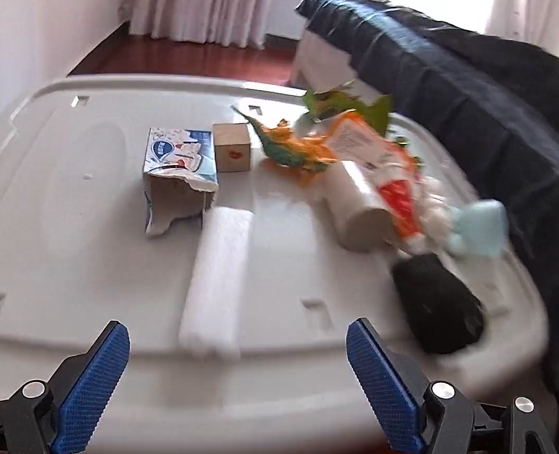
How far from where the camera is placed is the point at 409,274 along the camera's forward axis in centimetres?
22.5

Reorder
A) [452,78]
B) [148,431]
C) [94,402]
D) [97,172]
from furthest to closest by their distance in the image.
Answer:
[452,78] > [97,172] > [148,431] > [94,402]

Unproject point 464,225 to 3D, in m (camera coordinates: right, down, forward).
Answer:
(0.206, -0.004, 0.316)

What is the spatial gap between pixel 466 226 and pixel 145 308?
1.058 feet

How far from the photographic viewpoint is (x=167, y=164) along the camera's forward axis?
0.213 metres

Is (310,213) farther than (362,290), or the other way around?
(310,213)

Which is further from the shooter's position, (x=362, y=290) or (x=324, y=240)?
(x=324, y=240)

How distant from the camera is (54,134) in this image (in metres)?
0.269

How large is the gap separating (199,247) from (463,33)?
0.668 meters

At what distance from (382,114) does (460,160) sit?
0.642ft

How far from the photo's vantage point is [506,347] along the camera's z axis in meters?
0.237

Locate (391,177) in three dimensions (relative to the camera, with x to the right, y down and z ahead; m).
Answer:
(0.104, -0.046, 0.285)

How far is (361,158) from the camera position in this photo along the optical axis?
349mm

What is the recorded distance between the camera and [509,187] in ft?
1.247

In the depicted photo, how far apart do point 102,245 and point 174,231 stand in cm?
5.5

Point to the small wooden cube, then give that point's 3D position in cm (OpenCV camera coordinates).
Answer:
(232,147), at (-4.1, -7.2, 28.3)

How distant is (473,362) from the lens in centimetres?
21.6

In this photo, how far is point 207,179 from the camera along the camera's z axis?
216mm
